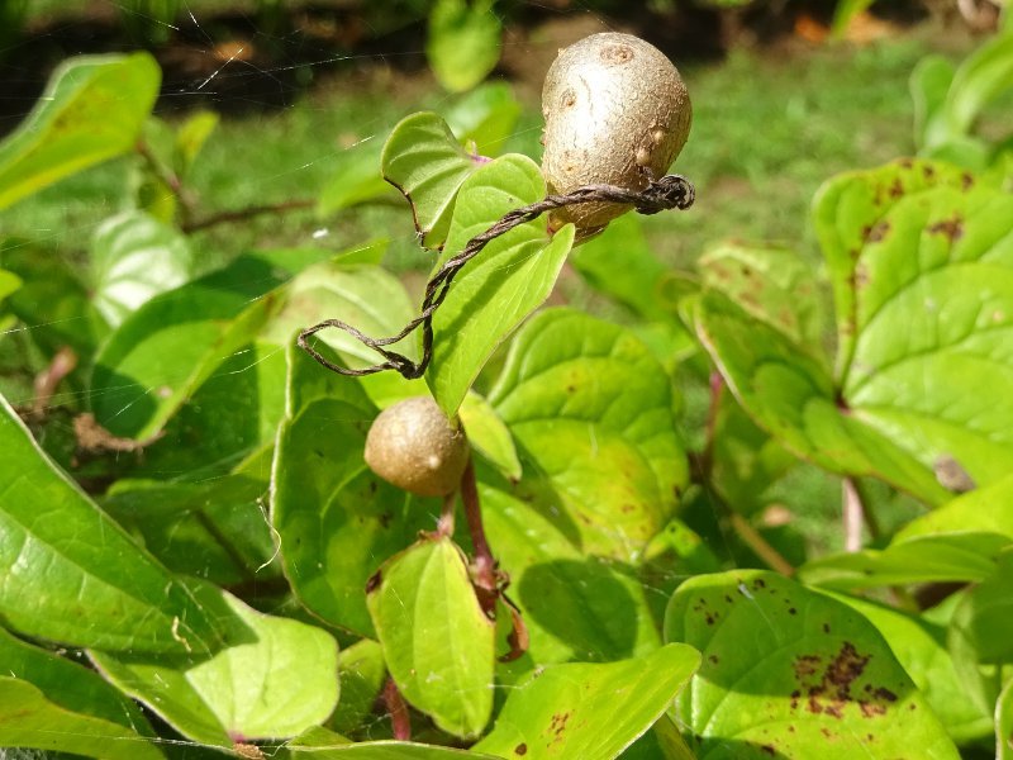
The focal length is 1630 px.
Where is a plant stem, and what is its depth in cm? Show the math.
Location: (479, 541)
Edge pixels: (467, 460), (490, 613)
Size in pixels = sqrt((490 - 467)^2 + (613 - 460)^2) = 155 px
True size: about 2.9 cm
Depth = focal length * true size / size in pixels = 1630 * 2.9 / 155 = 30.5 cm
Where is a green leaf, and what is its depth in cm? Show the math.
Location: (334, 497)
Edge pixels: (309, 357), (355, 631)
Size in pixels = sqrt((355 - 309)^2 + (631 - 357)^2) = 278 px
True size: about 5.3 cm
Depth = focal length * true size / size in pixels = 1630 * 5.3 / 278 = 31.1 cm
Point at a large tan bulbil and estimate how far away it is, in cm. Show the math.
Location: (610, 120)
Edge pixels: (578, 234), (636, 37)
Size in pixels = sqrt((636 - 578)^2 + (234 - 37)^2) = 205 px
True size: about 3.3 cm
Depth = focal length * true size / size in pixels = 1630 * 3.3 / 205 = 26.2 cm
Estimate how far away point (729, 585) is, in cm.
32.8
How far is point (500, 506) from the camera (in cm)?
34.2
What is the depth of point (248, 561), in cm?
34.3
